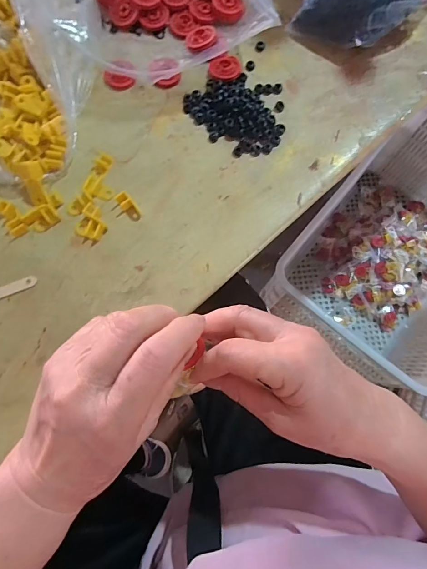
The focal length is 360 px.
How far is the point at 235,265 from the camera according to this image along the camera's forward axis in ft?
1.09

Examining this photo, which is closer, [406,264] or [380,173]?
[406,264]

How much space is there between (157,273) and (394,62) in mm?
338

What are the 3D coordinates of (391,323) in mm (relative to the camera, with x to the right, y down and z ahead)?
(519, 115, 1047)

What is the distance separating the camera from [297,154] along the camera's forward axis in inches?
14.21

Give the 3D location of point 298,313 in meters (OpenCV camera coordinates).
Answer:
(0.205, 0.070, 0.866)

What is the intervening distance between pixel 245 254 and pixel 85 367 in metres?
0.19

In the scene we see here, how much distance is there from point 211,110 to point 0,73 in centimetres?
21.6

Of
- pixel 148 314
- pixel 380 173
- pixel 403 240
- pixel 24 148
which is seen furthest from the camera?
pixel 380 173

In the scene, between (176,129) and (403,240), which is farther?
(403,240)

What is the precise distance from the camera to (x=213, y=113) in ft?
1.19

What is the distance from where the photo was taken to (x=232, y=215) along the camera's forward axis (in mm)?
346

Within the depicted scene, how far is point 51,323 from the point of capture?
32.1 centimetres

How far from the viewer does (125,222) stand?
1.131 feet

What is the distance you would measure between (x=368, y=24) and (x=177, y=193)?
25.5cm

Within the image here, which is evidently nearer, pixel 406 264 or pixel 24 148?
pixel 24 148

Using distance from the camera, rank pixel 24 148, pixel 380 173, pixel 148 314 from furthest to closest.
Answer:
1. pixel 380 173
2. pixel 24 148
3. pixel 148 314

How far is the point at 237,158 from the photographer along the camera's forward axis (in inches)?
14.12

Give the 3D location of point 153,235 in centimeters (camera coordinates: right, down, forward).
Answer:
(-5.7, -4.6, 34.1)

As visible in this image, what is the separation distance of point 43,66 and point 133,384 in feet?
1.02

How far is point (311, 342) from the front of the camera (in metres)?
0.21

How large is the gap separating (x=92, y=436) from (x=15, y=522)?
0.266ft

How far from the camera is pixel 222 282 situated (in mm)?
332
